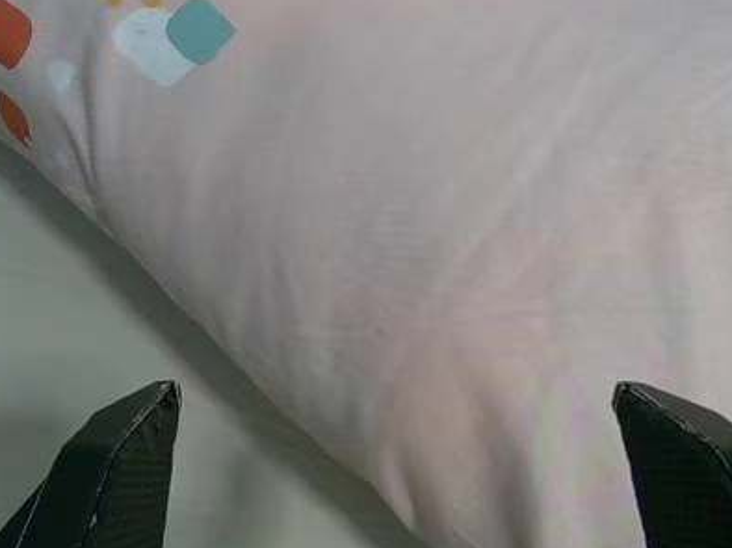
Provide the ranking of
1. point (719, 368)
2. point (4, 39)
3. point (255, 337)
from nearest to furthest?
point (719, 368) < point (255, 337) < point (4, 39)

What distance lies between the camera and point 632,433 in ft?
0.363

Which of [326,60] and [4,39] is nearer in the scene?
[326,60]

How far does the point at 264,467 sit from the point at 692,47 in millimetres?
231

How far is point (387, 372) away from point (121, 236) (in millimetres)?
127

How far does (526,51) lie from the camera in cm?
25.2

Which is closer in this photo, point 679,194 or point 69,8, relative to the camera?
point 679,194

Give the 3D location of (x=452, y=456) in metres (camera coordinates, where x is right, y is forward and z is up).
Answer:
(0.024, 0.211, -0.052)

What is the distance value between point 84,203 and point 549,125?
0.181 metres

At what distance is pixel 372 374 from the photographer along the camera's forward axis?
0.733 ft

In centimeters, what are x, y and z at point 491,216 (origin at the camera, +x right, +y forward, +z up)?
(3.6, 22.4, 1.7)

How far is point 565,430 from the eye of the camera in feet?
0.658

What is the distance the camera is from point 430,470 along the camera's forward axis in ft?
0.708

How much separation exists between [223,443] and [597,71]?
21.3cm

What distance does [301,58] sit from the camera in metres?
0.256

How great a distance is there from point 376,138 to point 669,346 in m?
0.106

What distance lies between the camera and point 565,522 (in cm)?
19.7

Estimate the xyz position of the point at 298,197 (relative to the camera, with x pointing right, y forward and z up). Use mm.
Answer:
(-22, 239, 24)

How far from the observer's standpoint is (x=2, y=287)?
0.370 metres

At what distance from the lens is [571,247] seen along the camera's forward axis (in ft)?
0.717

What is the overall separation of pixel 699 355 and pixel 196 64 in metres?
0.188

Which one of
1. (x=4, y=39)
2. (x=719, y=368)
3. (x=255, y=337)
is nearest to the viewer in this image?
(x=719, y=368)
